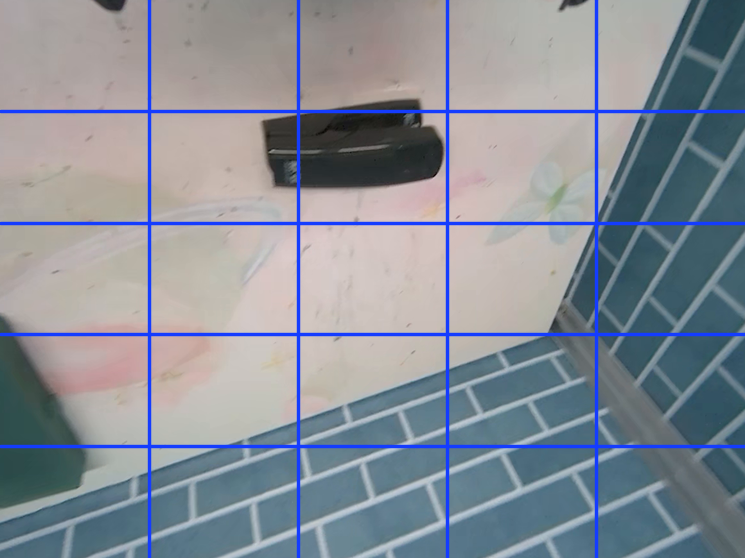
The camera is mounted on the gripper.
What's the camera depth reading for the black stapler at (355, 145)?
It's 23.8 centimetres away.
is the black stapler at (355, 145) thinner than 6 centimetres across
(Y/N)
Y
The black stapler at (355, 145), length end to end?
9.8 centimetres.
